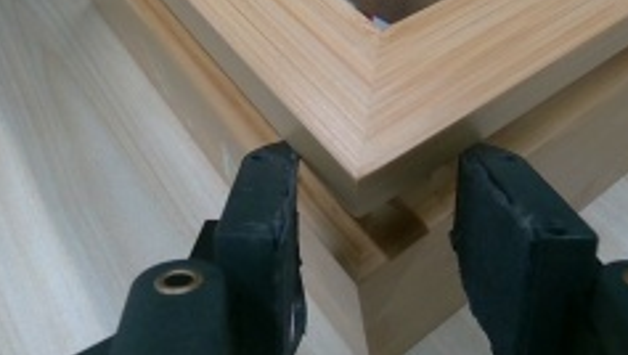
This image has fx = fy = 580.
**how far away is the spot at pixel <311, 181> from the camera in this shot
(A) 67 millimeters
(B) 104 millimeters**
(B) 104 millimeters

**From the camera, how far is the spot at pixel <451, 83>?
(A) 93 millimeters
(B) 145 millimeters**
(A) 93 millimeters

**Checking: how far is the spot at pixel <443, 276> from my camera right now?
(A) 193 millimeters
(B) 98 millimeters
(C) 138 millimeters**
(C) 138 millimeters

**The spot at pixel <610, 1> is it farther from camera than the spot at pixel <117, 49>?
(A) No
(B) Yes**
(A) No

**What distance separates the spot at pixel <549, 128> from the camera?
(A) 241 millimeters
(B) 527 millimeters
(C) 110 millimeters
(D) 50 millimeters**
(C) 110 millimeters

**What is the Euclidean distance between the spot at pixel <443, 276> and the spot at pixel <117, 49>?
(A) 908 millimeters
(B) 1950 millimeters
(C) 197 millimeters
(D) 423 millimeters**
(C) 197 millimeters

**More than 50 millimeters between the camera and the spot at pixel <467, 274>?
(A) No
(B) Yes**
(B) Yes

